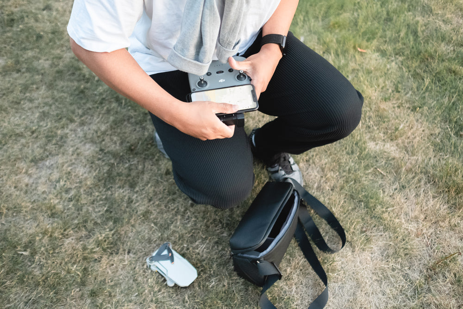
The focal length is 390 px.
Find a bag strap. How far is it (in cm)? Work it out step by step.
Position in the image: (322, 214)
Endpoints: (290, 178), (337, 251)
Size in pixels = √((337 − 290)² + (251 − 178)²) = 87 px
True size ≈ 21.8 cm
Depth = focal length × true size ÷ size in pixels = 390 × 21.8 ÷ 87 = 97.7 cm
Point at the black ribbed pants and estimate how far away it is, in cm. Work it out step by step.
Position in the image: (293, 129)
Endpoints: (175, 173), (347, 80)
Size in pixels = √((347 − 175)² + (173 − 80)²) = 196 px
True size ≈ 43.7 cm
Depth = focal length × true size ÷ size in pixels = 390 × 43.7 ÷ 196 = 87.0 cm
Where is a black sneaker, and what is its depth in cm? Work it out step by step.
Position in the image: (277, 163)
Endpoints: (249, 142), (303, 182)
Size in pixels = √((303 − 249)² + (182 − 142)²) = 67 px
True size ≈ 18.3 cm
Depth = focal length × true size ÷ size in pixels = 390 × 18.3 ÷ 67 = 106.5 cm
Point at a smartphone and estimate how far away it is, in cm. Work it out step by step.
Position in the image: (229, 97)
Endpoints: (188, 95), (257, 98)
Size in pixels = √((257 − 188)² + (98 − 95)²) = 69 px
True size ≈ 14.2 cm
Depth = focal length × true size ÷ size in pixels = 390 × 14.2 ÷ 69 = 80.3 cm
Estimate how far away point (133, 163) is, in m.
1.109
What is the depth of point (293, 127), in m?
0.925
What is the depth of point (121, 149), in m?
1.130
